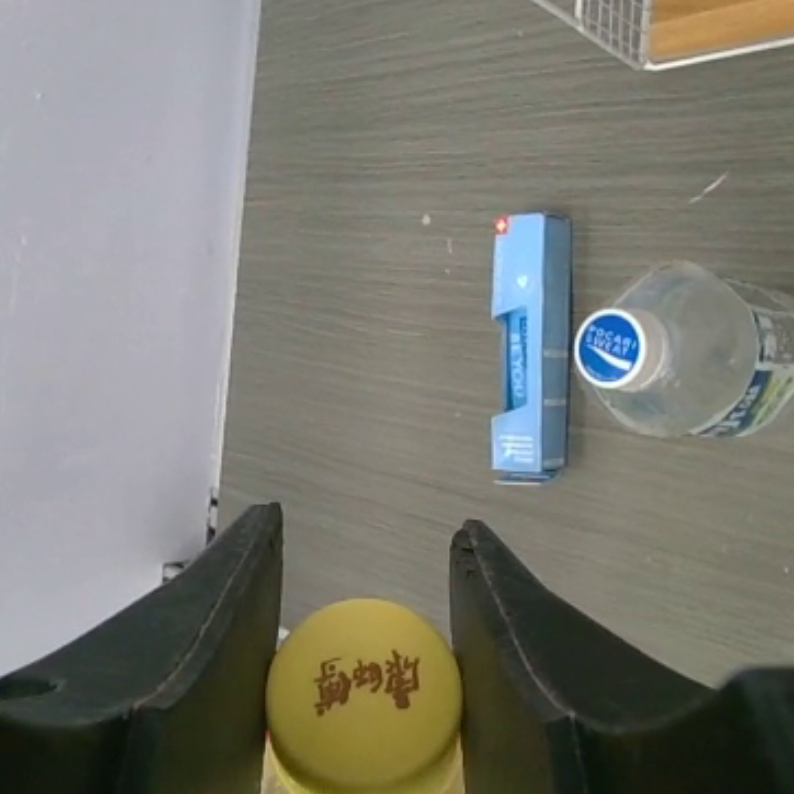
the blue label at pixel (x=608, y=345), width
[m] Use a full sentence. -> The blue label at pixel (x=608, y=345) is roughly 0.023 metres across.
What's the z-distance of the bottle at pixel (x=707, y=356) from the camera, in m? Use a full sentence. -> The picture puts the bottle at pixel (x=707, y=356) at a depth of 0.320 metres.
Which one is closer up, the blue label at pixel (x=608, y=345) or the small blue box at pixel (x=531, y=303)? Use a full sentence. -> In the depth comparison of the blue label at pixel (x=608, y=345) and the small blue box at pixel (x=531, y=303), the closer one is the blue label.
